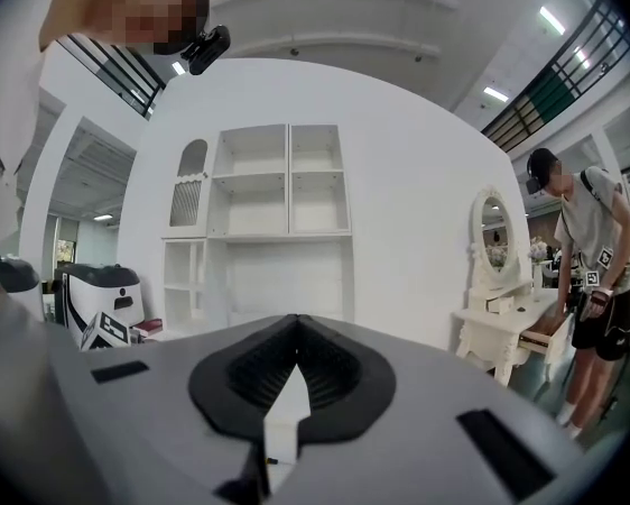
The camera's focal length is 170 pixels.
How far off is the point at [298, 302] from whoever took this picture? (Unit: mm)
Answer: 990 mm
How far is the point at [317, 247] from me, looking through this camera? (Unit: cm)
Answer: 100.5 cm
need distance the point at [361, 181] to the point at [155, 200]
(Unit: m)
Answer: 1.638 m
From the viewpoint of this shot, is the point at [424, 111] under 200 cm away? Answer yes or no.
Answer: yes
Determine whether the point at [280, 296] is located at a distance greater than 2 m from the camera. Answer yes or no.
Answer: no
